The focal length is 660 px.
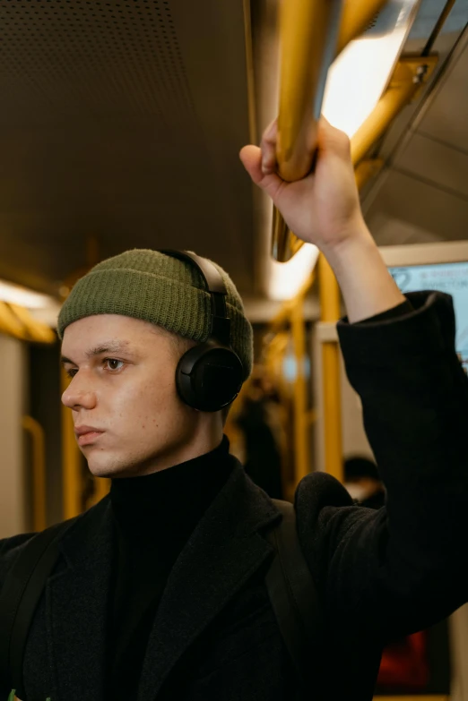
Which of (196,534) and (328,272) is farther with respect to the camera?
(328,272)

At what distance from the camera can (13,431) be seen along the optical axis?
4914 millimetres

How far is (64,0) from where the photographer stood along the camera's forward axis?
6.01 ft

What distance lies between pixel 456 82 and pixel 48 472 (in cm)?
720

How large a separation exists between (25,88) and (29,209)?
176 cm

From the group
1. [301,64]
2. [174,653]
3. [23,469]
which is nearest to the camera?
[301,64]

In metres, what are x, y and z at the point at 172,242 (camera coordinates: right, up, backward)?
(-0.47, 0.83, -5.05)

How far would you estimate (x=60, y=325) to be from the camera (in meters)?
1.43

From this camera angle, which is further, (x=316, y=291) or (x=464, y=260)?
(x=316, y=291)

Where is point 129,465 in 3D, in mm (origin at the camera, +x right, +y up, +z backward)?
(-200, -220, -1267)

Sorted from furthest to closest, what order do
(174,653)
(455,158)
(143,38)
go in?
(455,158), (143,38), (174,653)

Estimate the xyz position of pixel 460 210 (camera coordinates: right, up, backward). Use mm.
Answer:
(1365, 844, -3980)

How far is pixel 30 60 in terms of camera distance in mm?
2182

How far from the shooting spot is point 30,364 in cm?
841

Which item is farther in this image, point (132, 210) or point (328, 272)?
point (132, 210)

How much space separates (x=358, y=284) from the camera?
93cm

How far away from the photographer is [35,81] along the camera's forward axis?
7.70ft

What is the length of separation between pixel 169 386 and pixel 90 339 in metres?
0.18

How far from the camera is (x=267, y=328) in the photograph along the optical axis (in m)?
9.70

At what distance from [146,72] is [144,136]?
620 mm

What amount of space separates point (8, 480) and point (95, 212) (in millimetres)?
2073

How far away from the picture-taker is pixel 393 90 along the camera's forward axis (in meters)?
1.92

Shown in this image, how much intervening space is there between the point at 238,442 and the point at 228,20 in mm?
7661
